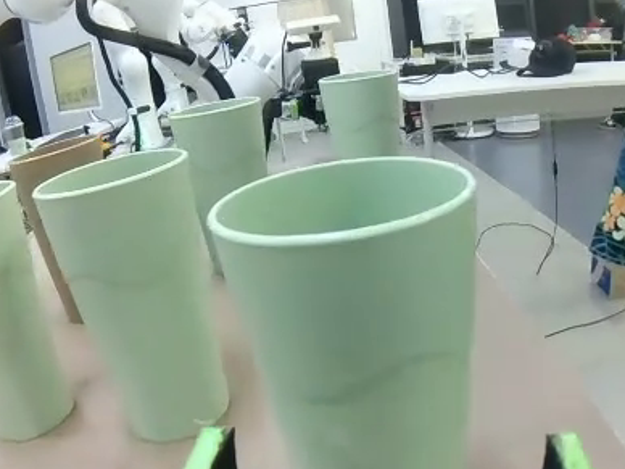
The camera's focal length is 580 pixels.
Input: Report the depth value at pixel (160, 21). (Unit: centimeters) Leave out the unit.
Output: 83.5
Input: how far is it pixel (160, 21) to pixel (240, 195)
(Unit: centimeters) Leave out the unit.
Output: 74.5
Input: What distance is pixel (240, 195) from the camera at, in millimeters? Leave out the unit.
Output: 197
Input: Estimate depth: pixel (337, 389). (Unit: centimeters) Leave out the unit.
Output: 16.8
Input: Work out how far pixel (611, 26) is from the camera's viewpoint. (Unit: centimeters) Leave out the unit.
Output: 576.6
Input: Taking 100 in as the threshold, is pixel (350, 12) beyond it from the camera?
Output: Yes.
